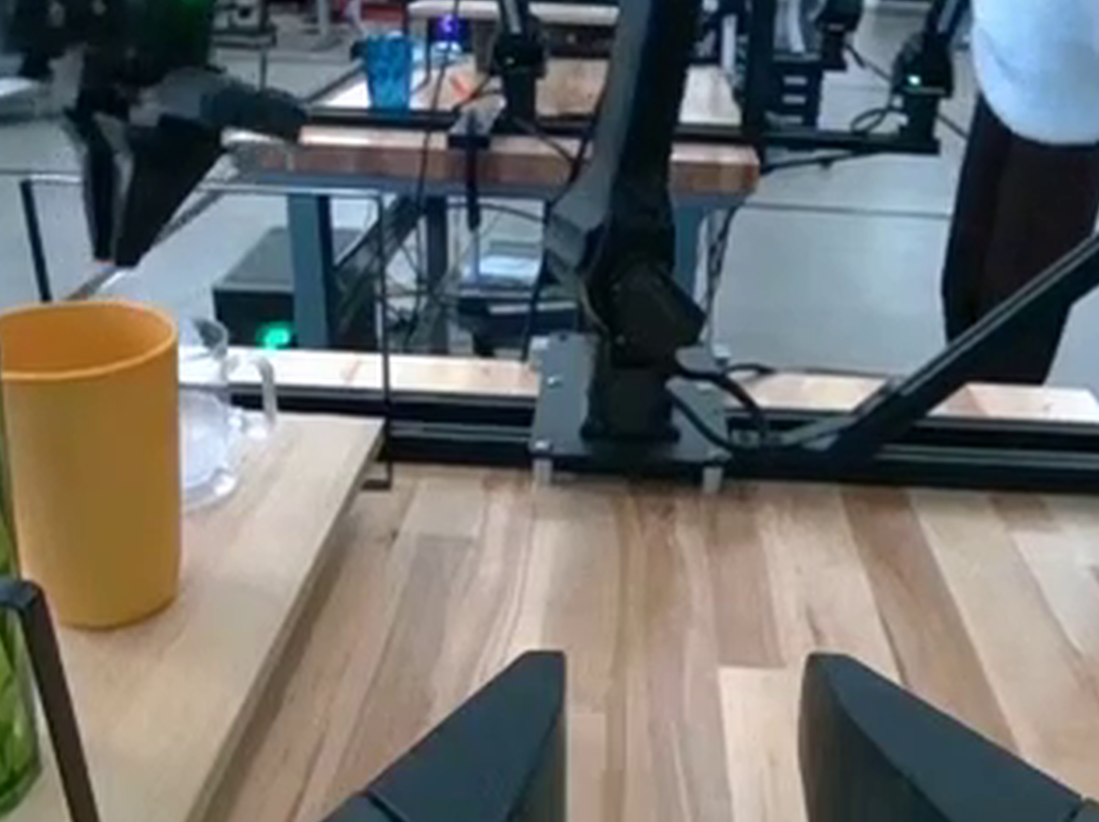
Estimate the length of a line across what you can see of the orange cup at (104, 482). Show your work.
True size: about 13.6 cm
Opposite edges: (76, 302), (127, 620)
Apparent size = sqrt((127 - 76)^2 + (620 - 302)^2) = 322 px
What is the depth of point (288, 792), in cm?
47.1
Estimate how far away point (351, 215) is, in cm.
180.6
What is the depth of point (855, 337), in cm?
315.6
